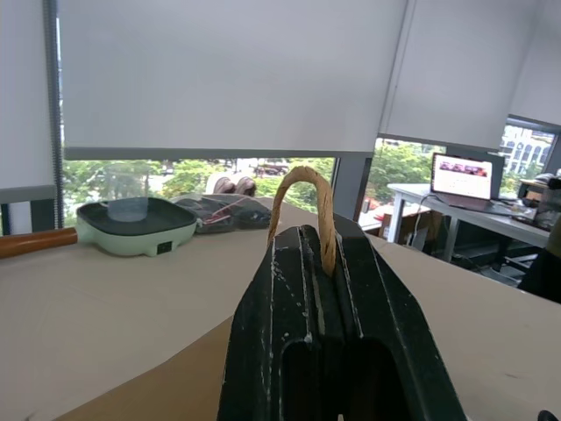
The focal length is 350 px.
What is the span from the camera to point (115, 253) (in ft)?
1.710

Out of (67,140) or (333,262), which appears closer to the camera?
(333,262)

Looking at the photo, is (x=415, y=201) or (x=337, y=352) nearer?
(x=337, y=352)

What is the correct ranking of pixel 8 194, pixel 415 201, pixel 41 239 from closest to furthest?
pixel 41 239, pixel 8 194, pixel 415 201

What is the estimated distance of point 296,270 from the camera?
6.8cm

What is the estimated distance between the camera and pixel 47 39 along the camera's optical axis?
656 millimetres

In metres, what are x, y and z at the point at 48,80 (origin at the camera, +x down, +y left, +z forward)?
(-0.258, 0.466, 0.675)

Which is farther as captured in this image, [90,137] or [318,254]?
[90,137]

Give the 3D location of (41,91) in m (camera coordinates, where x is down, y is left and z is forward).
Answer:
(-0.232, 0.474, 0.667)

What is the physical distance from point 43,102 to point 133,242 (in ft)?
1.298

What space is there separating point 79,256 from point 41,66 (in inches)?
15.97

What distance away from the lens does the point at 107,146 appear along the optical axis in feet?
2.678

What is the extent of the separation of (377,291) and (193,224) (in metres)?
0.572

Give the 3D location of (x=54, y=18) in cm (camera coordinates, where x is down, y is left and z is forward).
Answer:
(-37.0, 44.2, 65.8)

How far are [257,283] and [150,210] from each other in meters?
0.618

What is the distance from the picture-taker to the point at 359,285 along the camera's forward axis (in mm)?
64

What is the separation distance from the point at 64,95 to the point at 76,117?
52mm

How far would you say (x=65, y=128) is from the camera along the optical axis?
2.428 feet

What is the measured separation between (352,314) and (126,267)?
517 millimetres

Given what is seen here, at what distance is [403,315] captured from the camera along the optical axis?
0.061m

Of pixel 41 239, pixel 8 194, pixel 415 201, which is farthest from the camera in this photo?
pixel 415 201

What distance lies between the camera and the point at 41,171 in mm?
700

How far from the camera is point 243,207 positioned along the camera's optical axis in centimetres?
70.9
